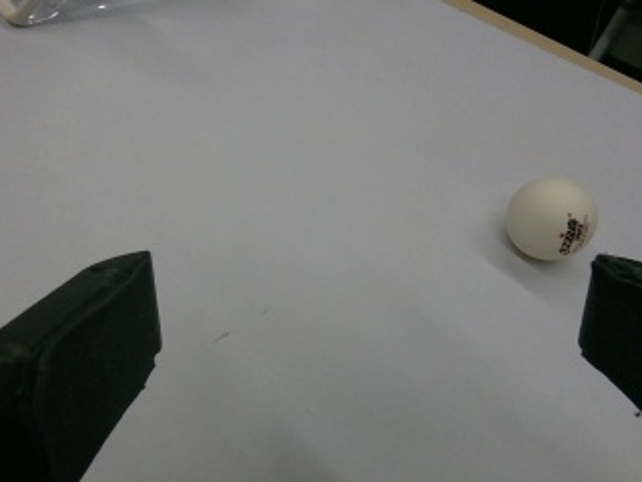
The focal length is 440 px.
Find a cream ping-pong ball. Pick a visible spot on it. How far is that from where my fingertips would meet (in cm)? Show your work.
Where the fingertips would meet: at (366, 265), depth ≈ 11.2 cm
Cream ping-pong ball: at (552, 213), depth ≈ 19.4 cm
Forward = object depth - fingertip depth = 19.4 - 11.2 = 8.2 cm
Right of the fingertips ≈ 8.9 cm
Down from the fingertips ≈ -1.8 cm
Total distance = √(forward² + right² + down²) = √(8.2² + 8.9² + (-1.8)²) = 12.2 cm
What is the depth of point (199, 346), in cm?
16.1
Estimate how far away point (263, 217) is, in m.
0.206
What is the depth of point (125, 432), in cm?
13.8
